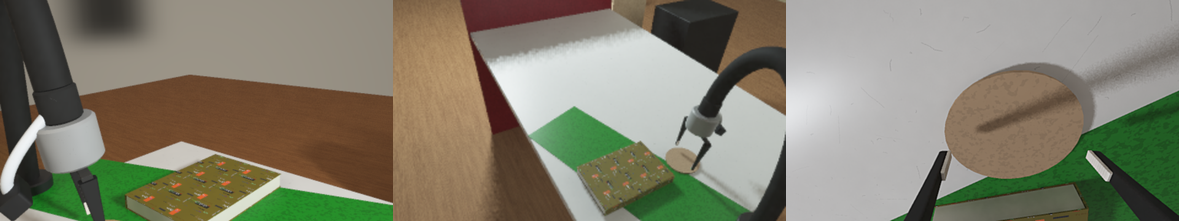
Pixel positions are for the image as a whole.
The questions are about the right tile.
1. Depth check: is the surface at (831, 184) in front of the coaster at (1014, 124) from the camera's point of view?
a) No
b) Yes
a
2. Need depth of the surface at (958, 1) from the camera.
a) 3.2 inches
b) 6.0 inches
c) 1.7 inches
a
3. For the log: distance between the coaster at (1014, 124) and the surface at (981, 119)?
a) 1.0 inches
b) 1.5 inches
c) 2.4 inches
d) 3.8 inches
a
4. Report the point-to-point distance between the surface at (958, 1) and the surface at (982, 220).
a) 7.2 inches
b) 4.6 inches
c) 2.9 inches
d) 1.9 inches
a
